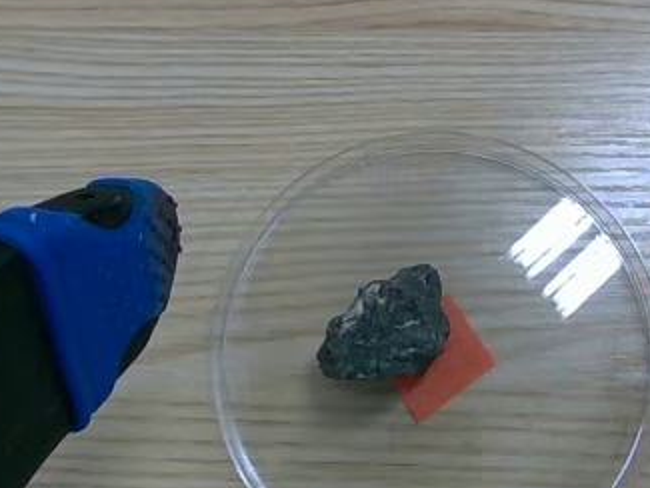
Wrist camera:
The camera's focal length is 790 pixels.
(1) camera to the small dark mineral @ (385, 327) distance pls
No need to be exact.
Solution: 154 mm
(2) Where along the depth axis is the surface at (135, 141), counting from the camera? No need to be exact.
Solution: 192 mm
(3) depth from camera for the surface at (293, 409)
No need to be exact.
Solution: 170 mm
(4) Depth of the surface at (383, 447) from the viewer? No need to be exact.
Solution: 166 mm
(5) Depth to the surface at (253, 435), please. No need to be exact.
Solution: 170 mm
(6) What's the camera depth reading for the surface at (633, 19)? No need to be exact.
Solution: 188 mm
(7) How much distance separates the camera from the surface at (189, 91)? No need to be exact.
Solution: 194 mm
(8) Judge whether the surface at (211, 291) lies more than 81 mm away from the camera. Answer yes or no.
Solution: Yes
